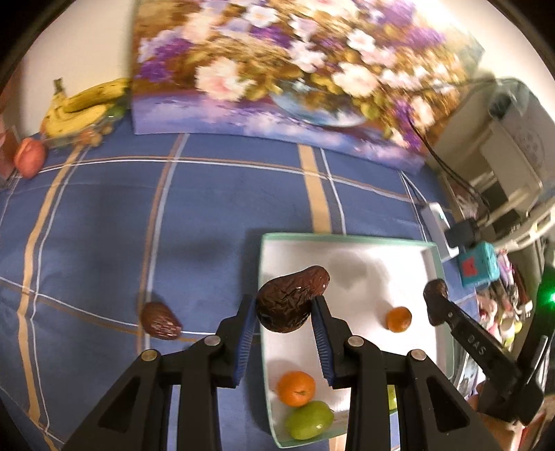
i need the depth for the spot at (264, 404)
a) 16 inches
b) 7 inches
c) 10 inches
b
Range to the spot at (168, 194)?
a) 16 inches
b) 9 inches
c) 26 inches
b
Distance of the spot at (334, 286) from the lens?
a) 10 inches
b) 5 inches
a
